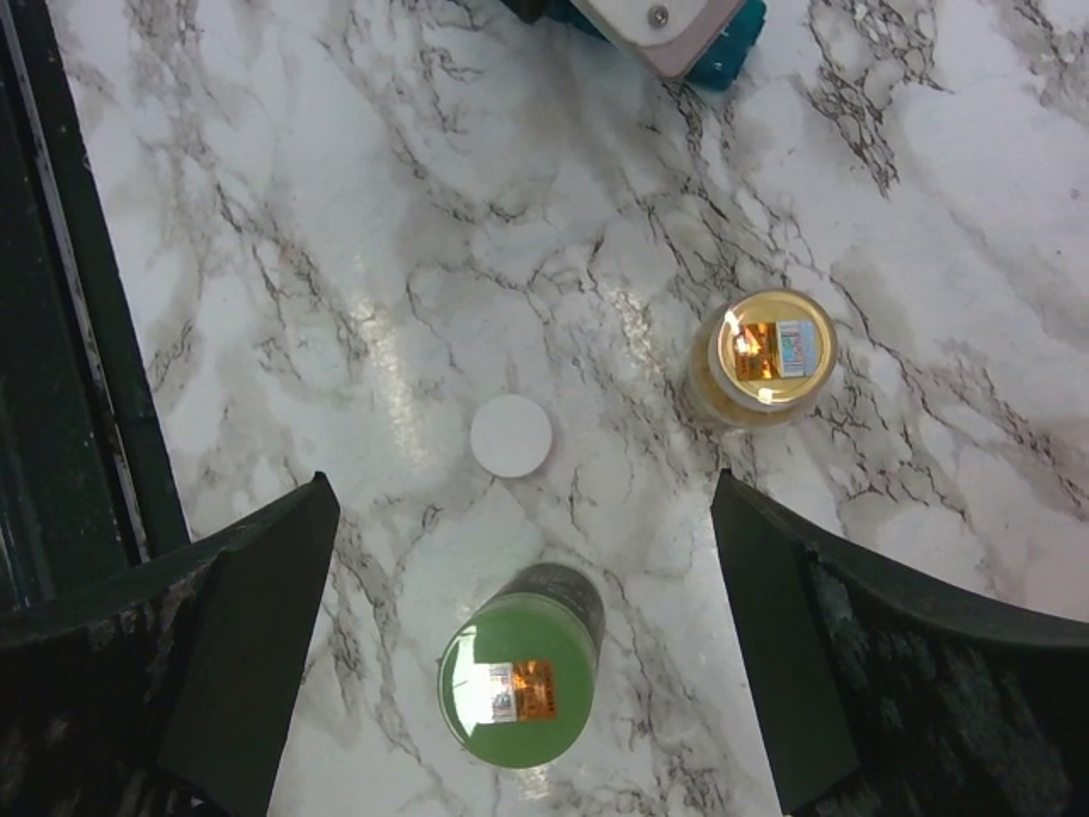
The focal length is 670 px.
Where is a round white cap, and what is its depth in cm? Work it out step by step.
Pixel: (513, 429)
Edges: (470, 436), (552, 436)
Span in pixels = 552 - 470 = 82 px
Real span ≈ 3.8 cm
Distance = focal length · real span / span in pixels = 670 · 3.8 / 82 = 31.0 cm
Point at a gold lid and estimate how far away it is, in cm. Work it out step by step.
Pixel: (773, 348)
Edges: (729, 392), (817, 304)
Span in pixels = √((817 - 729)² + (392 - 304)²) = 124 px
Real span ≈ 4.0 cm
Distance = focal length · real span / span in pixels = 670 · 4.0 / 124 = 21.6 cm
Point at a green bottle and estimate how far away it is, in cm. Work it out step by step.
Pixel: (519, 664)
Edges: (446, 652), (593, 676)
Span in pixels = √((593 - 446)² + (676 - 652)²) = 149 px
Real span ≈ 4.7 cm
Distance = focal length · real span / span in pixels = 670 · 4.7 / 149 = 21.1 cm
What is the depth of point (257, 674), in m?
0.110
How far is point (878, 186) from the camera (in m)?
0.310
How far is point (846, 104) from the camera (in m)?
0.314
